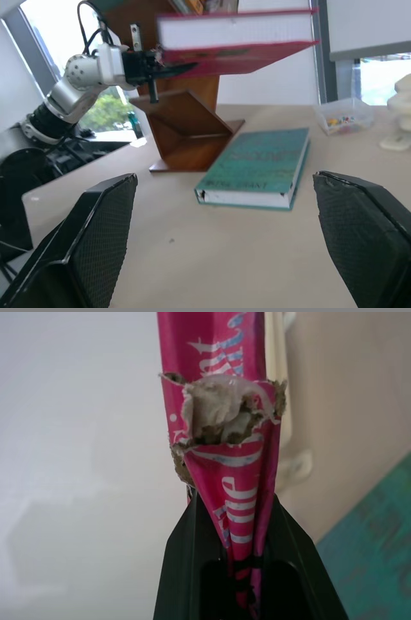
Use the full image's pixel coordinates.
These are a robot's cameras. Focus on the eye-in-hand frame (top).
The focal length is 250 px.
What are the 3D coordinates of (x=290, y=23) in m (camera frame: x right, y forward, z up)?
(0.109, 0.314, 0.167)

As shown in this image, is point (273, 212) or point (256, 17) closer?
point (256, 17)

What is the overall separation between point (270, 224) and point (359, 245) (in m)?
0.298

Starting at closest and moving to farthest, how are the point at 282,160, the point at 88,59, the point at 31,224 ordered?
the point at 88,59, the point at 282,160, the point at 31,224

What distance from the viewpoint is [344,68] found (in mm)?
862

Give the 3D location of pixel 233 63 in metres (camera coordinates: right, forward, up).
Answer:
(0.049, 0.412, 0.152)

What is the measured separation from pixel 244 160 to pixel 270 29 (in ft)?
0.779

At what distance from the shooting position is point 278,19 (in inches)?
12.22

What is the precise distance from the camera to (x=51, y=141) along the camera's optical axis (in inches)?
17.05

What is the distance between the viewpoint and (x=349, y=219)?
7.6 centimetres

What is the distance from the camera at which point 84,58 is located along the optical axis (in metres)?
0.379

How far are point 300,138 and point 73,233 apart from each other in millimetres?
496

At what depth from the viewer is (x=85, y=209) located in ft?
0.228

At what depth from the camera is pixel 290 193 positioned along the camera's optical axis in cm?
37.7

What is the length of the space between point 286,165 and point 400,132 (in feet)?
0.790

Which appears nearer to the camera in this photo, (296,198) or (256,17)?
(256,17)

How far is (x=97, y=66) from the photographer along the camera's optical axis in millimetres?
372
